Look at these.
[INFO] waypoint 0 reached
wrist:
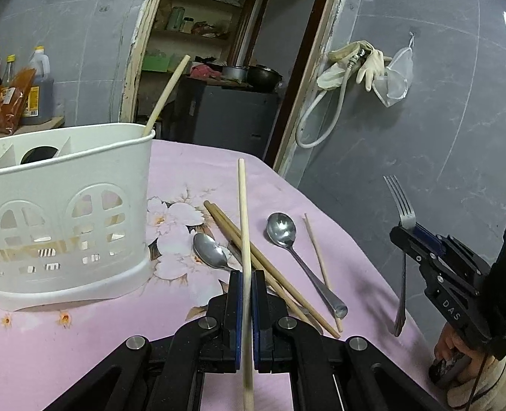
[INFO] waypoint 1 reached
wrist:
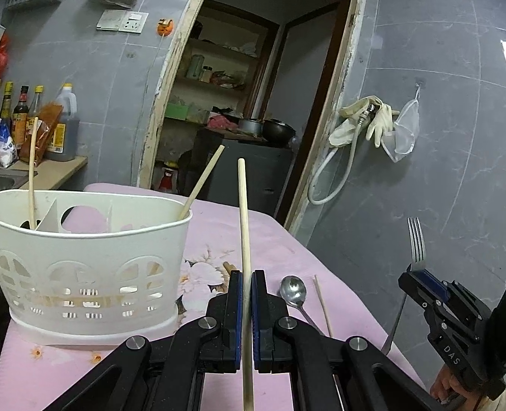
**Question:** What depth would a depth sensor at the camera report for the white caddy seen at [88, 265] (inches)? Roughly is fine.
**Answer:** The white caddy seen at [88, 265] sits about 5 inches away.

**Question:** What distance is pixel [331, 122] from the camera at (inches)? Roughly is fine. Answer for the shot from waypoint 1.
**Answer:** The depth is 39 inches.

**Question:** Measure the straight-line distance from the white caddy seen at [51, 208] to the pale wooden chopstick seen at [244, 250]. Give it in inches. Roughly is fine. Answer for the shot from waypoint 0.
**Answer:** I get 5 inches.

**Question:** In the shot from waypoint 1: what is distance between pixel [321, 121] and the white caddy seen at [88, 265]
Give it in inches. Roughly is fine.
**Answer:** About 43 inches, straight-line.

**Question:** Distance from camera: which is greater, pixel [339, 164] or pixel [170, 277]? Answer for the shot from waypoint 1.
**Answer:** I'd go with pixel [339, 164].

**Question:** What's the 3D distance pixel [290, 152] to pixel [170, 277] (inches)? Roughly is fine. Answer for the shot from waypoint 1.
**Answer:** roughly 53 inches

